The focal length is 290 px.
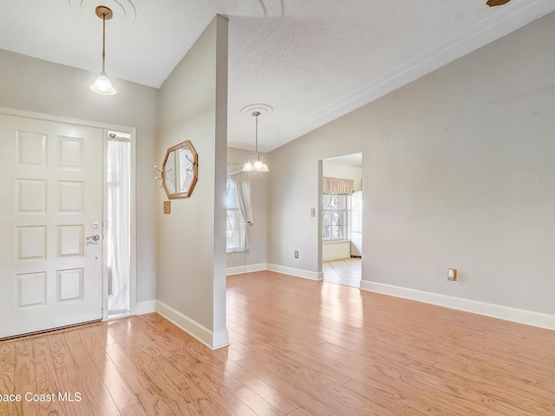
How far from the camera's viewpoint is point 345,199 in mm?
8422

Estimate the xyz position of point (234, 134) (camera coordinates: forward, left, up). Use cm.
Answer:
(545, 83, 138)

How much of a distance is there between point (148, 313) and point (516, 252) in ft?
14.3

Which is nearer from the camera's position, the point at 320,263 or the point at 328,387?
the point at 328,387

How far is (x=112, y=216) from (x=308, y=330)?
8.51 feet

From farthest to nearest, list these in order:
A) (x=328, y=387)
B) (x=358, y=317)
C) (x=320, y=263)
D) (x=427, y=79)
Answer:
(x=320, y=263), (x=427, y=79), (x=358, y=317), (x=328, y=387)

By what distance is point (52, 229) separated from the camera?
9.56 ft

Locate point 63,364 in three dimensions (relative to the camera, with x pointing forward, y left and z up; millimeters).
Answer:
(2275, 1734, -1265)

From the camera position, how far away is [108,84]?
222 centimetres

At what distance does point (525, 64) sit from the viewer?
3380 millimetres

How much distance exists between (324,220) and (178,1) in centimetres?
623

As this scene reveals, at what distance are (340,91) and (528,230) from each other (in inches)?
114

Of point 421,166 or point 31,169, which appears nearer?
point 31,169

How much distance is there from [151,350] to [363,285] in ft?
11.2

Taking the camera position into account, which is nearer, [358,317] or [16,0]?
[16,0]

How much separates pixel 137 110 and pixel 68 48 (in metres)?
0.88

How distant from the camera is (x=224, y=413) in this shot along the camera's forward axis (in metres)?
1.74

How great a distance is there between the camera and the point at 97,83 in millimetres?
2179

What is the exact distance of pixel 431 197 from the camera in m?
4.10

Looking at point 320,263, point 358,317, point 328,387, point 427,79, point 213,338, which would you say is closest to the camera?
point 328,387

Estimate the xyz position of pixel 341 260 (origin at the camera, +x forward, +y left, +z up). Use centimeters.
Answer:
(794, -172, -143)

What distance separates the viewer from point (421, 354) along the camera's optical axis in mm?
2585

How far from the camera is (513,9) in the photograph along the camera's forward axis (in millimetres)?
3133
